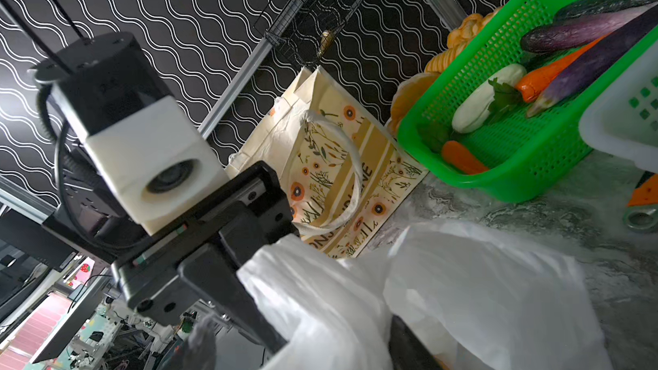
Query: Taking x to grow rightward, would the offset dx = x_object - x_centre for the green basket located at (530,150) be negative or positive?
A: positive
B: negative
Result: A
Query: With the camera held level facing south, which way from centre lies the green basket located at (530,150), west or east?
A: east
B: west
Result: B
